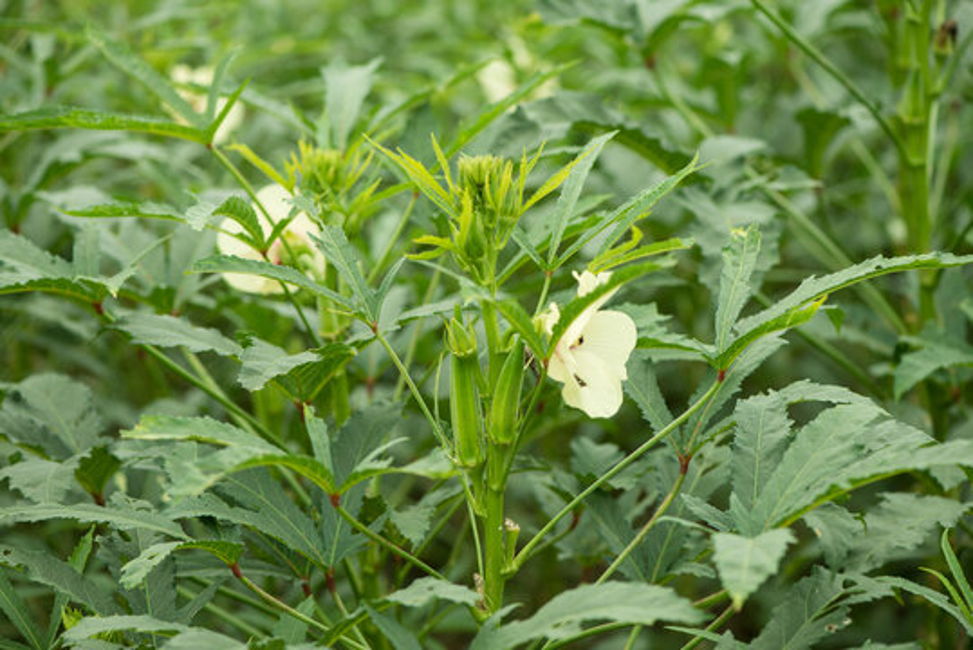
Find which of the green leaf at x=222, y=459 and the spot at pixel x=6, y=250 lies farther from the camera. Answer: The spot at pixel x=6, y=250
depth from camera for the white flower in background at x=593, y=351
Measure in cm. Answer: Approximately 102.1 centimetres
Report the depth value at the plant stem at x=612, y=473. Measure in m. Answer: Approximately 1.030 metres
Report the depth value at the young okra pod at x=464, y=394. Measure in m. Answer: Approximately 0.995 metres
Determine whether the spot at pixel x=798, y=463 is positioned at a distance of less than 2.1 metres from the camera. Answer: Yes
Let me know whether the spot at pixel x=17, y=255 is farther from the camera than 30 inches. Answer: Yes
